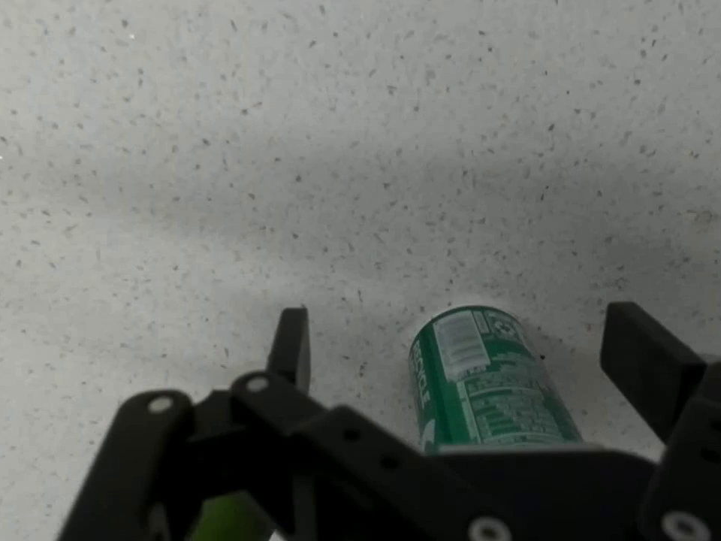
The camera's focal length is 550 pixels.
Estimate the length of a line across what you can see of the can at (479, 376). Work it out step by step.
True span ≈ 5.4 cm
Edges: (412, 380), (547, 373)
Span in the image = sqrt((547 - 412)^2 + (380 - 373)^2) = 135 px
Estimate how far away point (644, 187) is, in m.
0.227
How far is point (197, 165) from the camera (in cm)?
22.2
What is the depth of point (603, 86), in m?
0.210
